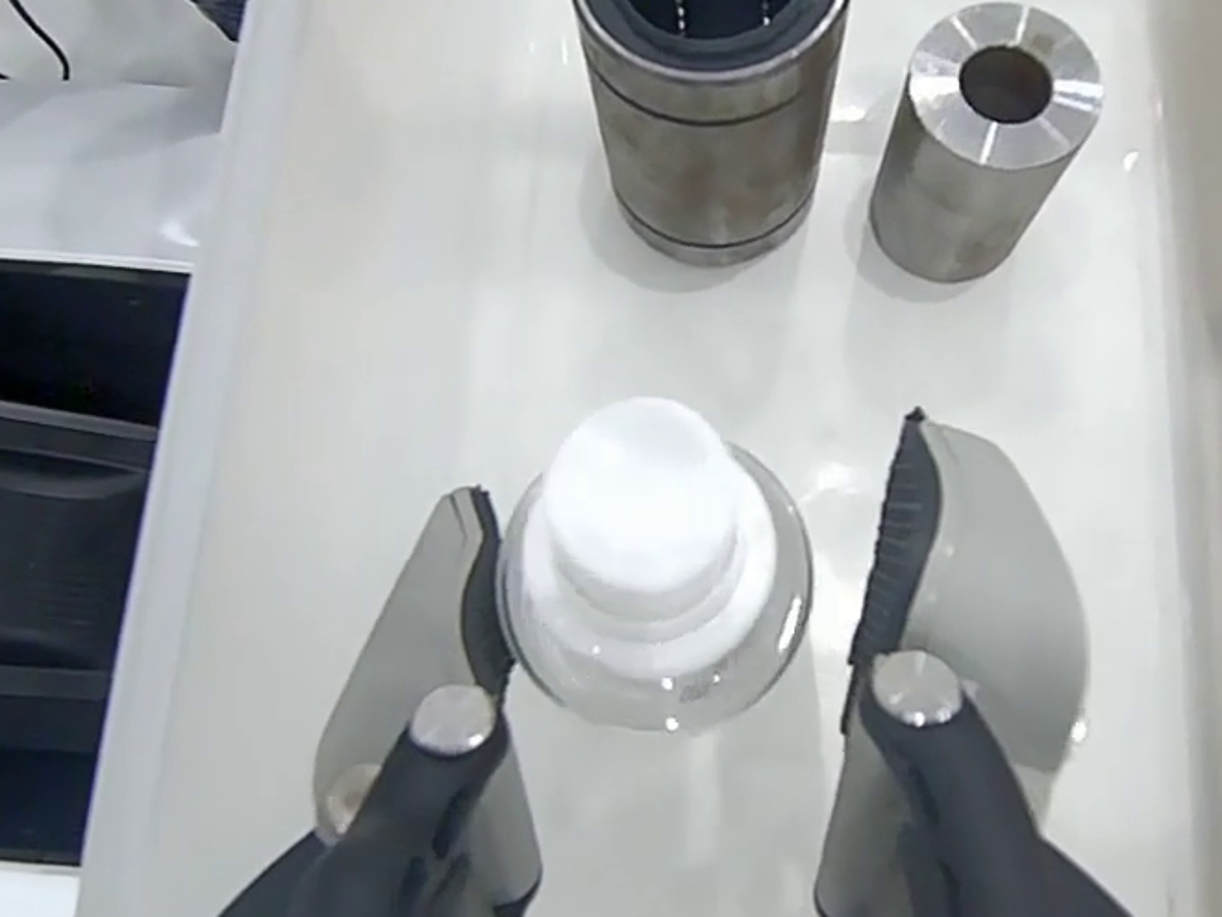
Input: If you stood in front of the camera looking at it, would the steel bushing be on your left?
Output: yes
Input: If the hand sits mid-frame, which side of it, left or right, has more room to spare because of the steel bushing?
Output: left
